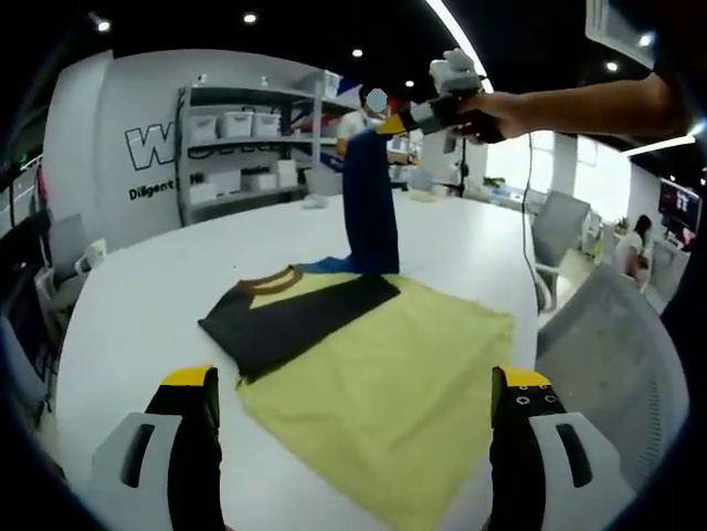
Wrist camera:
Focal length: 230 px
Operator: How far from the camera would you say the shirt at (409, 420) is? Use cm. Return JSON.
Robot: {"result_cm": 19.1}
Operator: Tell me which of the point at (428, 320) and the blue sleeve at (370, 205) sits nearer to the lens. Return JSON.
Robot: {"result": "point at (428, 320)"}
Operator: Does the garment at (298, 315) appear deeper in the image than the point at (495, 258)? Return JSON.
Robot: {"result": false}
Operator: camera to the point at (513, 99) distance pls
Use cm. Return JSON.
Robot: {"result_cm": 20.7}
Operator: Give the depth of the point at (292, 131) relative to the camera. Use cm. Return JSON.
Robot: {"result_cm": 271.9}
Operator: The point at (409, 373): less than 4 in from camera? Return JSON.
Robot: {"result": false}
